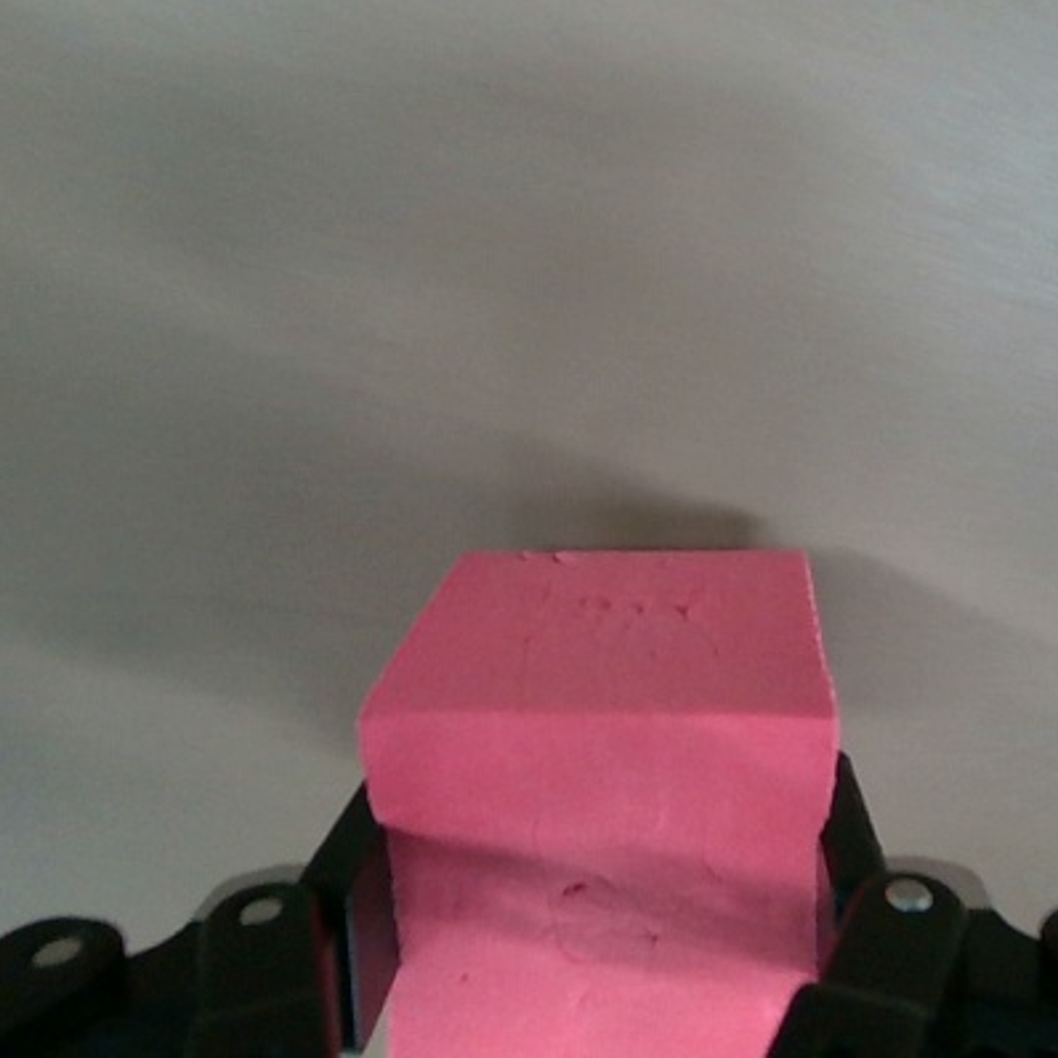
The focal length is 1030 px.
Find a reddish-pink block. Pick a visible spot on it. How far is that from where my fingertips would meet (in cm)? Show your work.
Where the fingertips would meet: pixel (611, 798), depth ≈ 16.4 cm
Reddish-pink block: pixel (599, 732), depth ≈ 12.4 cm
Ahead = object depth - fingertip depth = 12.4 - 16.4 = -4.0 cm
Right of the fingertips ≈ 0.1 cm
Down from the fingertips ≈ -2.2 cm
Total distance = √(ahead² + right² + down²) = √((-4.0)² + 0.1² + (-2.2)²) = 4.6 cm
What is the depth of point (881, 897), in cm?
11.3
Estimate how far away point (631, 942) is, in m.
0.130
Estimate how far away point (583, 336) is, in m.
0.191
